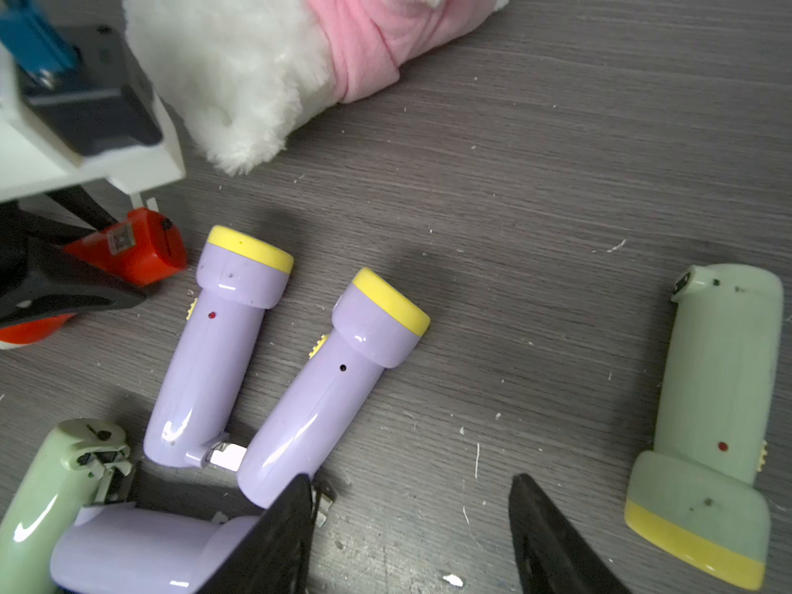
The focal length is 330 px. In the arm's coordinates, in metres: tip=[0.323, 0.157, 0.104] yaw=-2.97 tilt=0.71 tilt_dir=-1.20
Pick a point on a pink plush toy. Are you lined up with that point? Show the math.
Pink plush toy: at (250, 65)
Spot straight below the gripper: (448, 438)
Error right in the picture: about -0.077 m
Error up in the picture: about 0.153 m
Picture right, in the arm's axes = (cos(yaw), sin(yaw)) = (cos(-2.97), sin(-2.97)) = (-0.985, -0.171)
Picture up, in the arm's axes = (-sin(yaw), cos(yaw)) = (0.171, -0.985)
Move = error right * picture right + error up * picture up = -0.077 * (-0.985, -0.171) + 0.153 * (0.171, -0.985) = (0.102, -0.138) m
Target = tip + move = (0.323, 0.157) + (0.102, -0.138) = (0.425, 0.019) m
Length of the move = sqrt(0.102^2 + (-0.138)^2) = 0.172 m
Lined up (within 0.02 m)? 0.172 >= 0.02, so no
